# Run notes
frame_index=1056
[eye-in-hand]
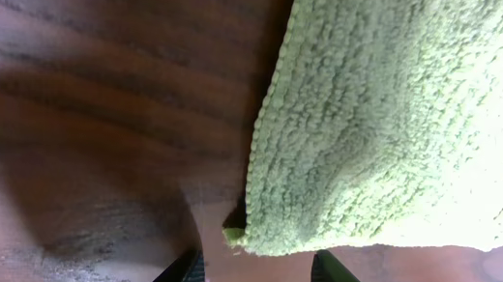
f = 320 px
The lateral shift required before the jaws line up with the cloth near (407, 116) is 4.7 centimeters right.
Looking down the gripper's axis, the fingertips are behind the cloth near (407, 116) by 2.0 centimeters.
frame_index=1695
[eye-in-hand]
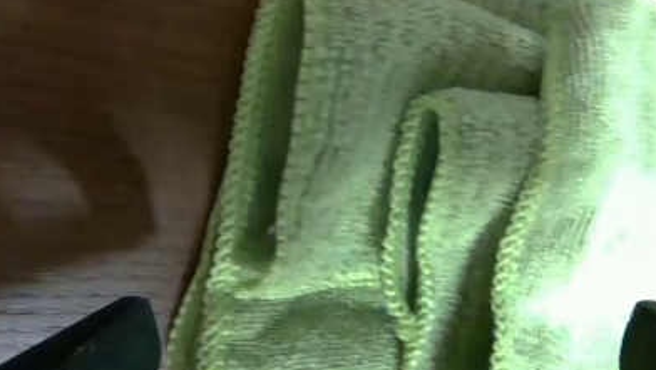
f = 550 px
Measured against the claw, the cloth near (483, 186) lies right.
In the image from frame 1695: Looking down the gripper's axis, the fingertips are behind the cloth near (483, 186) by 3.1 centimeters.
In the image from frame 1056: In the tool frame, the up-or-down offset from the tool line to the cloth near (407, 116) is 4.1 centimeters up.
